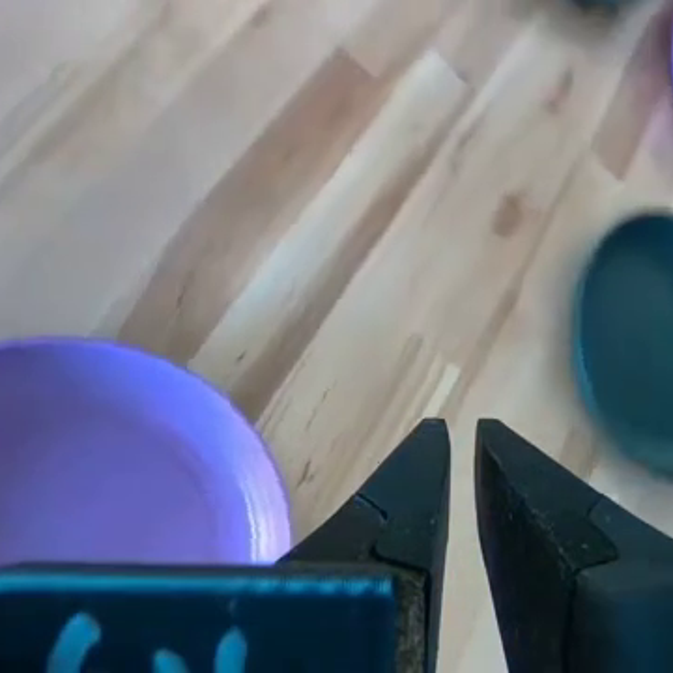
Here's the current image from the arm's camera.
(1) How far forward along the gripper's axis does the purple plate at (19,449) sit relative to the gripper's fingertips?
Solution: 12.8 centimeters
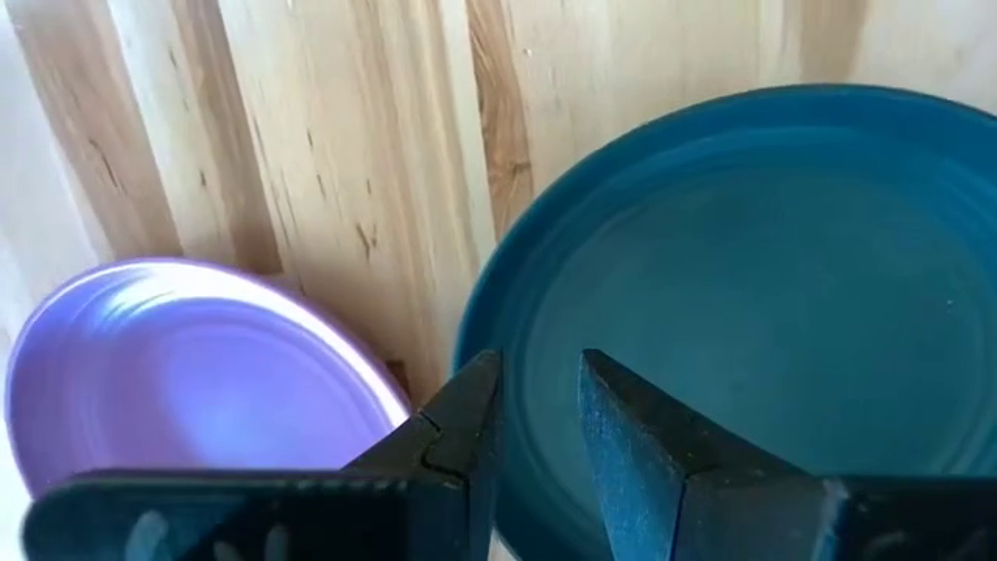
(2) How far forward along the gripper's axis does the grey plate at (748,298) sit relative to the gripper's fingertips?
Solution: 6.3 centimeters
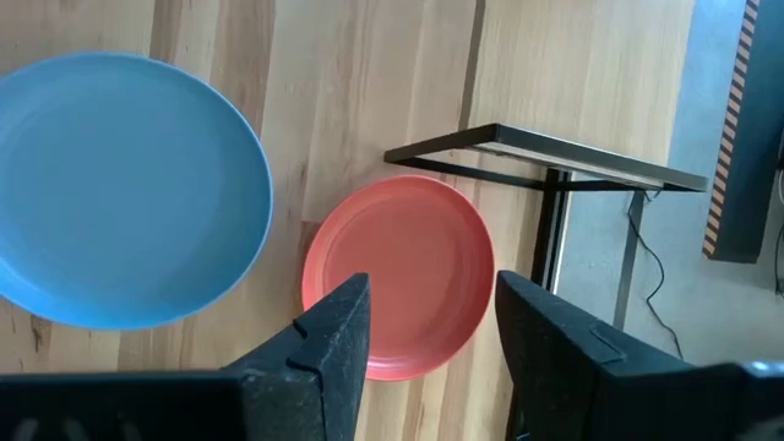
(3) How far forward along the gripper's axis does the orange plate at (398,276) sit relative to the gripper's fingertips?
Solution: 26.1 centimeters
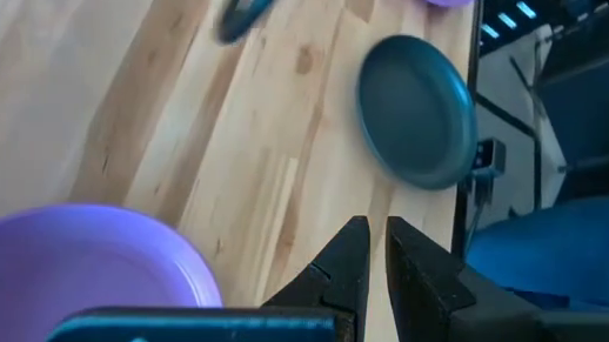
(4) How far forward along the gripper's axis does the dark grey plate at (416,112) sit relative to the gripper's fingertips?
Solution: 39.2 centimeters
